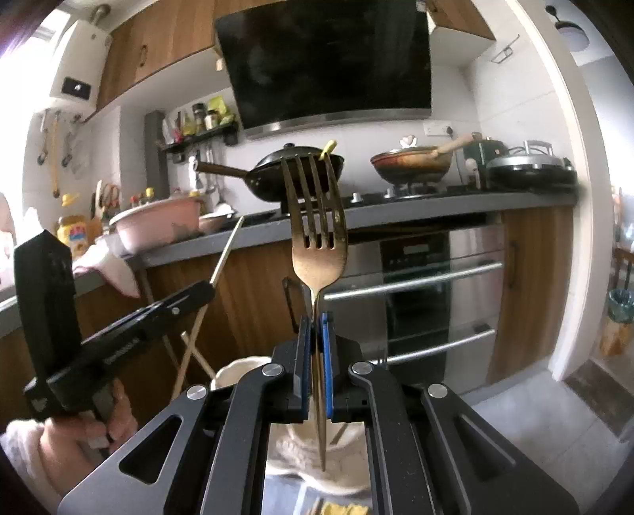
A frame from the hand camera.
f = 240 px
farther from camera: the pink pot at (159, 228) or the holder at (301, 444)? pink pot
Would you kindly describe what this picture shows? A black gripper holds a fork upright in a kitchen with pans on the hob, an oven below, and a person's hand holding another black device on the left.
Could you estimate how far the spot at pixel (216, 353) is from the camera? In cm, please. 65
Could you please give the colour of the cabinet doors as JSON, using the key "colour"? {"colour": "brown"}
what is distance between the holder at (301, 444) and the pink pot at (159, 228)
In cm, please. 59
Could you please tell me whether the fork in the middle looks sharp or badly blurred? The fork looks fairly sharp, with its prongs clearly visible.
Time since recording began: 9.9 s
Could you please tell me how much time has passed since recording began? 9.9 s
